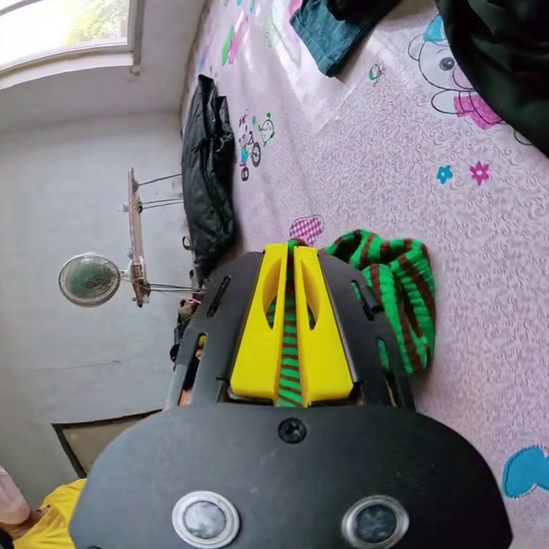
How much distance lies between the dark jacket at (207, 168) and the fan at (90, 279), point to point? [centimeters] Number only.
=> 56.2
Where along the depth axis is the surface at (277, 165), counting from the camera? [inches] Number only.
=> 14.4
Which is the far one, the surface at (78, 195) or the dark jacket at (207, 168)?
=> surface at (78, 195)
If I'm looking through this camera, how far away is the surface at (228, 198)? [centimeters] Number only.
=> 56.7
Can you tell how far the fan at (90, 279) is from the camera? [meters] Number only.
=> 0.688
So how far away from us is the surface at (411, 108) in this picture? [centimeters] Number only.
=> 14.3
